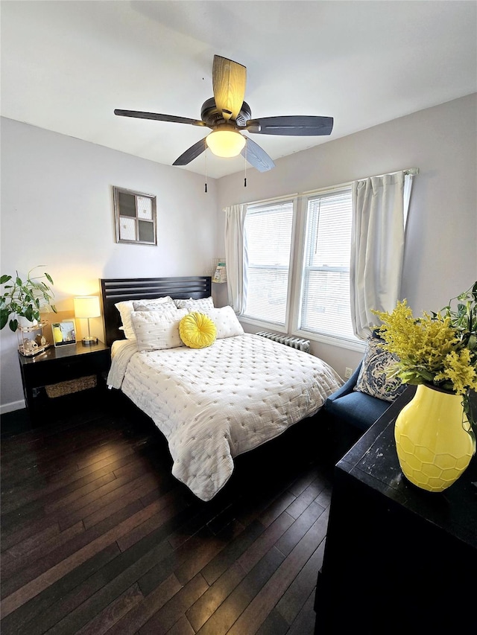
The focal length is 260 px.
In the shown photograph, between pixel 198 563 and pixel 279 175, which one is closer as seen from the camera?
pixel 198 563

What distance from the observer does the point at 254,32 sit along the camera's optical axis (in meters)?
1.36

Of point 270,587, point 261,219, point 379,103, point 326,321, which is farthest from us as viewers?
point 261,219

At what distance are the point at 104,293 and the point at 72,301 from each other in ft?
1.04

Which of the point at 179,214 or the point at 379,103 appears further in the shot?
the point at 179,214

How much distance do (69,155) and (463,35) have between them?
10.1 ft

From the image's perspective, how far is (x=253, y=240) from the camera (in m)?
3.45

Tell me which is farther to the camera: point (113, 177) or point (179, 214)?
point (179, 214)

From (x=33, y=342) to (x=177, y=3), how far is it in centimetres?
265

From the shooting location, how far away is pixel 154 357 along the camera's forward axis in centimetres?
230

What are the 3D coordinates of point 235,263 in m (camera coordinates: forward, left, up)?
(3.55, 0.04, 0.75)

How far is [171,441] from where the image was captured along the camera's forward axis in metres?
1.61

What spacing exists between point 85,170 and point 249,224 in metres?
1.92

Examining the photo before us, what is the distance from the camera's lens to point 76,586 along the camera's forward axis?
3.92 feet

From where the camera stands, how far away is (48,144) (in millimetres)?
2416

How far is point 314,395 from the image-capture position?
202cm

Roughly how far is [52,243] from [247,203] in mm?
2241

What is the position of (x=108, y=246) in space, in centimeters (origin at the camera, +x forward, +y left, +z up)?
(290, 147, 81)

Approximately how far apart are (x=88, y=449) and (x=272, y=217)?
3.02 metres

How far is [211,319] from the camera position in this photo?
2.87 meters

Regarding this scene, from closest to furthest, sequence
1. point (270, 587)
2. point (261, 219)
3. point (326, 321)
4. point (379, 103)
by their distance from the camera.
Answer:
point (270, 587) < point (379, 103) < point (326, 321) < point (261, 219)

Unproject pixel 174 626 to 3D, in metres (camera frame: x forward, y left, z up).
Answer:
(1.08, 0.27, -1.30)

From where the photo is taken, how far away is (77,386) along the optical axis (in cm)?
264
